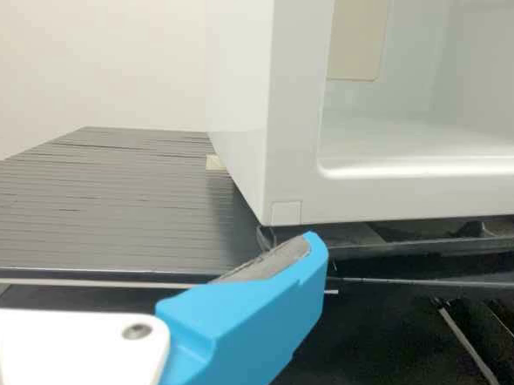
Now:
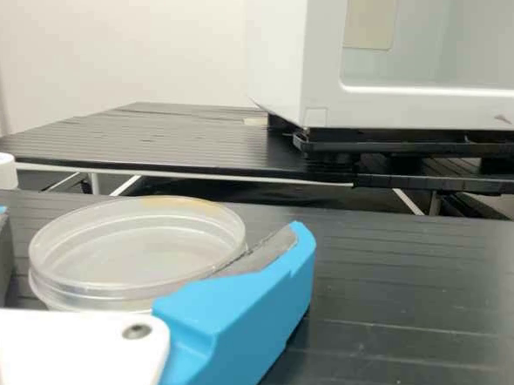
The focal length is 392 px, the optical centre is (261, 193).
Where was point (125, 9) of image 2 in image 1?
[66, 32]
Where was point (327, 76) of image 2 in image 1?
[299, 161]
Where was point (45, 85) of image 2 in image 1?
out of view
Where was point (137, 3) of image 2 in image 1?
[80, 26]
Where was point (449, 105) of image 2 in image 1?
[455, 193]
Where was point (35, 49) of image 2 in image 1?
out of view
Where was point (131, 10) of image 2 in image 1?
[74, 34]
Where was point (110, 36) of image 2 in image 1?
[49, 62]
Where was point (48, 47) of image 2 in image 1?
out of view
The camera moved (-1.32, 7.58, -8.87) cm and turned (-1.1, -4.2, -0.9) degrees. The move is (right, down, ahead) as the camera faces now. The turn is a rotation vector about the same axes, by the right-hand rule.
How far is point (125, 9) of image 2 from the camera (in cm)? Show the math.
Match in image 1: (66, 32)
Lens distortion: small
With the camera's turn undone = (66, 32) rotated by (1.1, 4.2, 0.9) degrees = (102, 26)
Disparity in x = 102 - 125 = -23 px
Pixels from centre = 102 - 261 = -159 px
Depth = (focal length × move right - pixels from centre × move ahead) / disparity = (392 × (-1.32) - (-159) × (-8.87)) / (-23) = (-517.44 - 1410.33) / (-23) = -1927.77 / (-23) = 83.8 cm
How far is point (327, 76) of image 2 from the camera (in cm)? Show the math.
Match in image 1: (299, 161)
Lens distortion: small
With the camera's turn undone = (299, 161) rotated by (1.1, 4.2, 0.9) degrees = (329, 154)
Disparity in y = 154 - 76 = 78 px
Pixels from centre = 154 - 193 = -39 px
Depth = (focal length × move down - pixels from centre × move ahead) / disparity = (392 × 7.58 - (-39) × (-8.87)) / 78 = (2971.36 - 345.93) / 78 = 2625.43 / 78 = 33.7 cm
